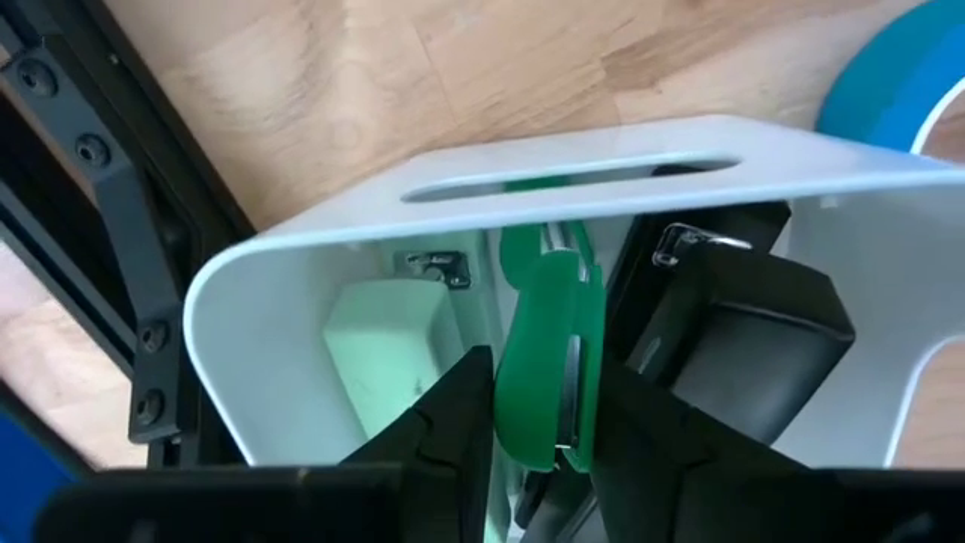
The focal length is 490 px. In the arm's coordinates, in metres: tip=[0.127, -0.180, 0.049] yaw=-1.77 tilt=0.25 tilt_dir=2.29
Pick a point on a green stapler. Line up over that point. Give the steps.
Green stapler: at (542, 355)
Spot straight below the gripper: (531, 361)
Error right in the picture ~ 0.003 m
Error up in the picture ~ 0.016 m
Picture right, in the arm's axes = (cos(yaw), sin(yaw)) = (cos(-1.77), sin(-1.77)) = (-0.198, -0.980)
Picture up, in the arm's axes = (-sin(yaw), cos(yaw)) = (0.980, -0.198)
Move = error right * picture right + error up * picture up = 0.003 * (-0.198, -0.980) + 0.016 * (0.980, -0.198) = (0.015, -0.006) m
Target = tip + move = (0.127, -0.180) + (0.015, -0.006) = (0.142, -0.186) m
Length of the move = sqrt(0.015**2 + (-0.006)**2) = 0.016 m
Already lined up (within 0.02 m)? 0.016 < 0.02, so yes
